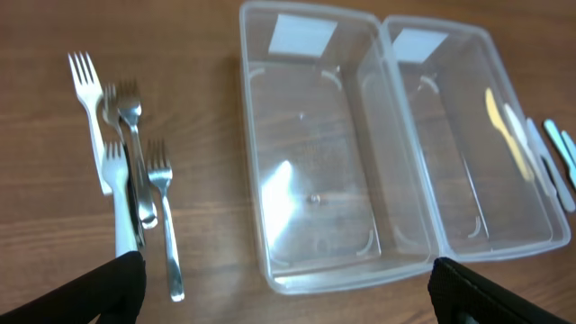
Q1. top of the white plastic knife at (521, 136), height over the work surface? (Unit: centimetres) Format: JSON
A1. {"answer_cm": 9.2}

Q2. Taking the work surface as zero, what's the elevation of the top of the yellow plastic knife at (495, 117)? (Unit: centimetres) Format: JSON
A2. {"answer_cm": 8.0}

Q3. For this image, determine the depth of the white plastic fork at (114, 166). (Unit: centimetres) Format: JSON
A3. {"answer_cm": 32.0}

